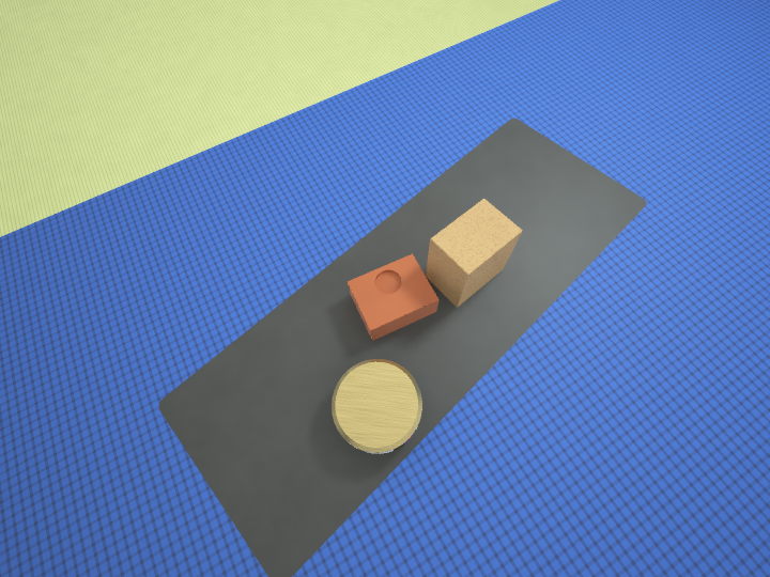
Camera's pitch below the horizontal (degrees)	65°
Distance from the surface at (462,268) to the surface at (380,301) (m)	0.093 m
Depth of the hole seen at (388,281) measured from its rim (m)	0.005 m
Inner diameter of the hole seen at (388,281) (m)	0.029 m
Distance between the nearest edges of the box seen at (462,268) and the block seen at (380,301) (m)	0.009 m
